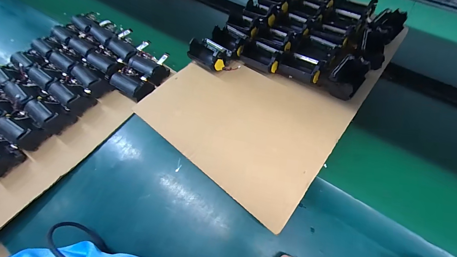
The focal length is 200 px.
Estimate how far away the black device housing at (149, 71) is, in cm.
41.6
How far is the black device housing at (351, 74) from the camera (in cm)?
35.2
